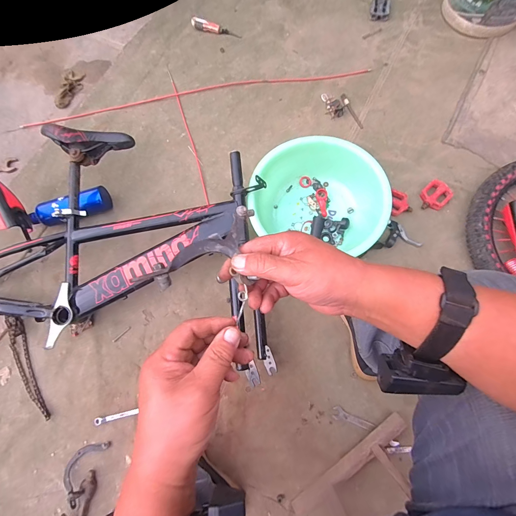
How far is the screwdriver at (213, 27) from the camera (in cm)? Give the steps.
Opposite edges: (190, 22), (241, 37)
Actual size across the view ≈ 19.0 cm
Size in the image = √((241 - 190)² + (37 - 22)²) = 53 px
Focal length ≈ 290 px
Distance = focal length · actual size / size in the image = 290 · 19.0 / 53 = 104.0 cm
